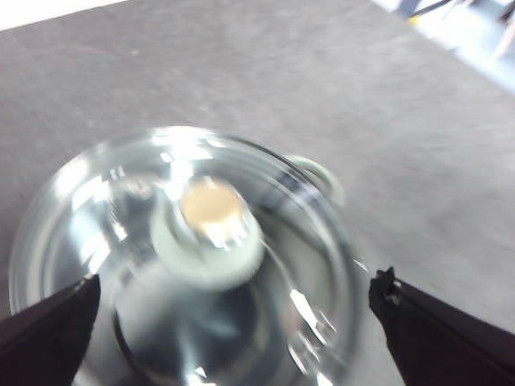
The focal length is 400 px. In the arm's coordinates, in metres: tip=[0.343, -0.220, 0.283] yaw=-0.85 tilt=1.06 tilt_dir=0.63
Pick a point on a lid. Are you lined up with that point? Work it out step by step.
Lid: at (116, 284)
Spot straight below the gripper: below the picture
Offset right in the picture ≈ -0.070 m
Offset up in the picture ≈ 0.102 m
Picture right, in the arm's axes = (cos(yaw), sin(yaw)) = (cos(-0.85), sin(-0.85)) = (0.660, -0.751)
Picture up, in the arm's axes = (-sin(yaw), cos(yaw)) = (0.751, 0.660)
Move = offset right * picture right + offset up * picture up = -0.070 * (0.660, -0.751) + 0.102 * (0.751, 0.660) = (0.030, 0.120) m
Goal = tip + move = (0.343, -0.220) + (0.030, 0.120) = (0.373, -0.100) m
Distance to move = sqrt(0.030^2 + 0.120^2) = 0.124 m
Lined up (within 0.02 m)? 0.124 >= 0.02, so no
